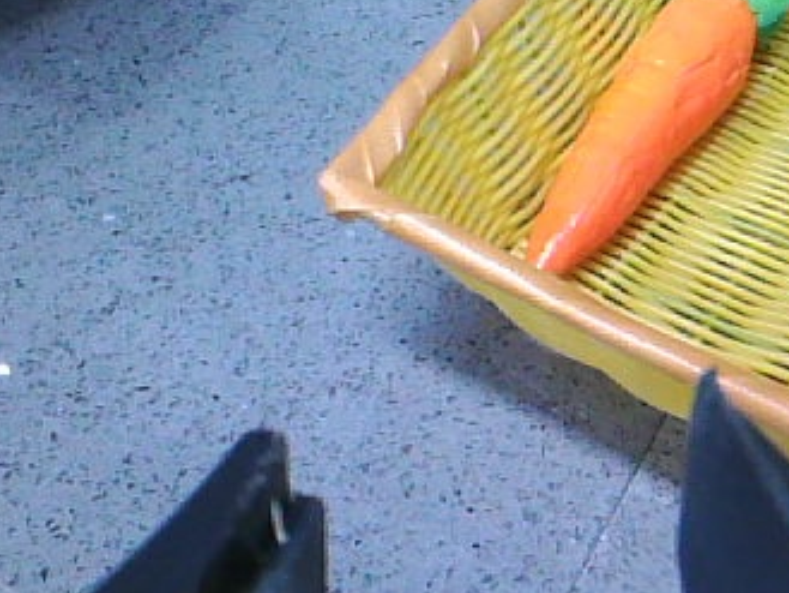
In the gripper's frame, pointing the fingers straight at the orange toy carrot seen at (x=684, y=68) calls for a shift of 6.6 centimetres right and 3.1 centimetres down.
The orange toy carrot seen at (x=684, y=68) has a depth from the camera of 39.3 centimetres.
